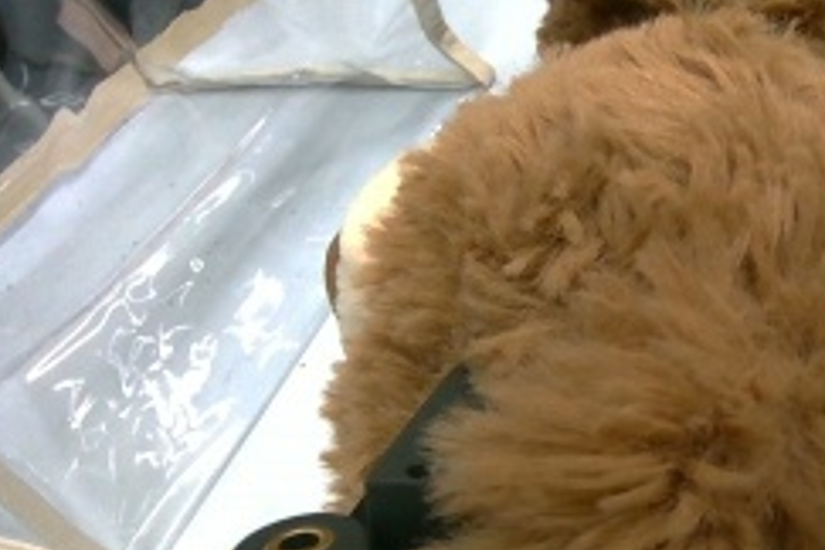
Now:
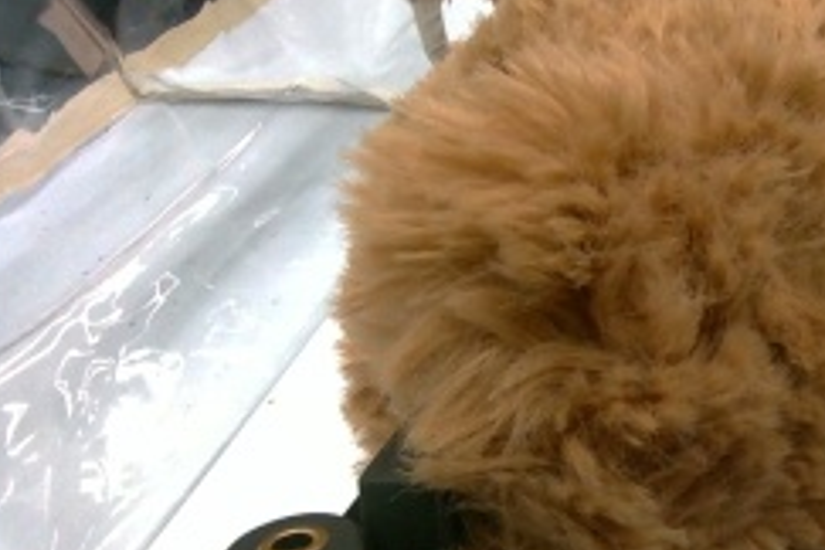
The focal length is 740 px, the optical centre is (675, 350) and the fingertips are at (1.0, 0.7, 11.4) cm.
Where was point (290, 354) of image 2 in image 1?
[315, 323]
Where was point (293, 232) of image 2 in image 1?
[310, 209]
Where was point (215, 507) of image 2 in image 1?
[260, 462]
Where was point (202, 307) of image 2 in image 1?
[230, 284]
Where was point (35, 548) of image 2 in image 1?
[108, 502]
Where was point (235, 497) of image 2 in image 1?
[277, 454]
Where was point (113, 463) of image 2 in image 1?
[165, 429]
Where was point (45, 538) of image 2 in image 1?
[115, 494]
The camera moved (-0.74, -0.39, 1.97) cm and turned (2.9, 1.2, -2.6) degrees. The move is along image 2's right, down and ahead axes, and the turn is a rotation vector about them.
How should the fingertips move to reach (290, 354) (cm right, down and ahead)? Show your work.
Same point in image 1: (315, 323)
Lens distortion: small, but the parallax is too slight for a reliable depth
Depth by eye ≈ 24.3 cm
Right of the camera ≈ -12.8 cm
Down from the camera ≈ 0.2 cm
Offset = (right, down, depth) - fingertips = (-12.8, 0.2, 24.3) - (1.0, 0.7, 11.4) = (-13.8, -0.5, 12.9) cm
Would closing now pinch that exact spot? no
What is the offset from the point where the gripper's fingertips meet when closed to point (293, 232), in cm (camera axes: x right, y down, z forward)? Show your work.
Same point in image 1: (310, 209)
Lens distortion: small
With the camera's turn undone = (310, 209) rotated by (-2.9, -1.2, 2.6) degrees = (300, 229)
Parallax in x = 300 - 293 = 7 px, too small to triangulate
Depth by eye ≈ 28.4 cm
Right of the camera ≈ -14.8 cm
Down from the camera ≈ -4.6 cm
Offset = (right, down, depth) - fingertips = (-14.8, -4.6, 28.4) - (1.0, 0.7, 11.4) = (-15.8, -5.3, 17.0) cm
Would closing now pinch that exact spot? no
